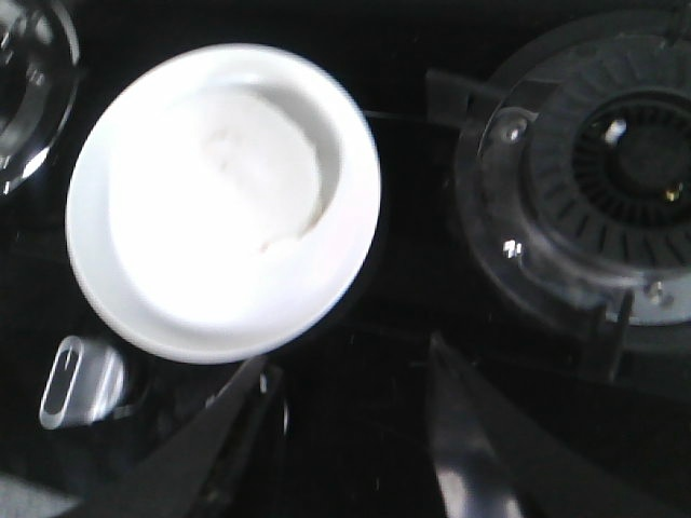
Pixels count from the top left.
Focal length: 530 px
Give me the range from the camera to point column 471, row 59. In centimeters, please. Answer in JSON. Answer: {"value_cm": 30.6}
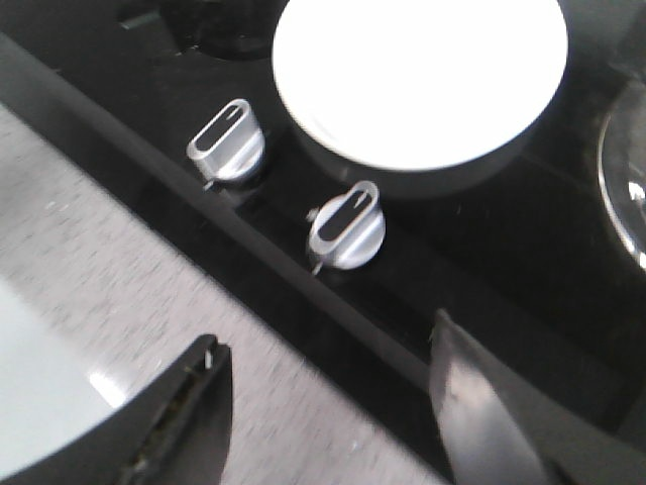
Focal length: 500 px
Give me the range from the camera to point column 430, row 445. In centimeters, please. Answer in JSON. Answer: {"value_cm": 26.0}
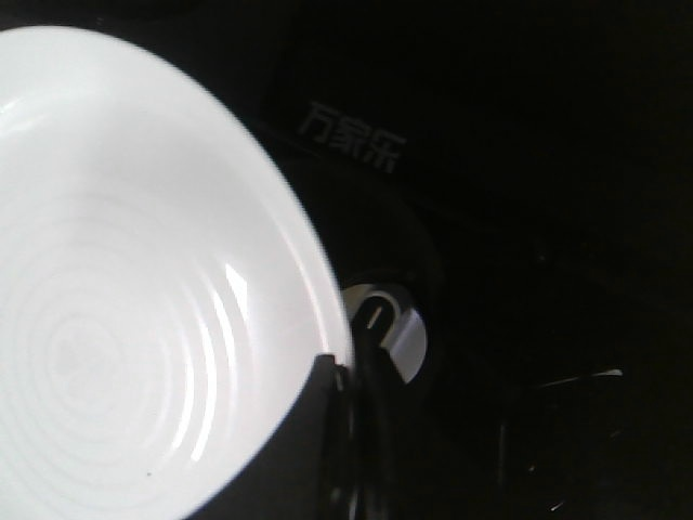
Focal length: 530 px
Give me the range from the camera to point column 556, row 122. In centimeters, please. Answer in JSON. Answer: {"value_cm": 19.4}
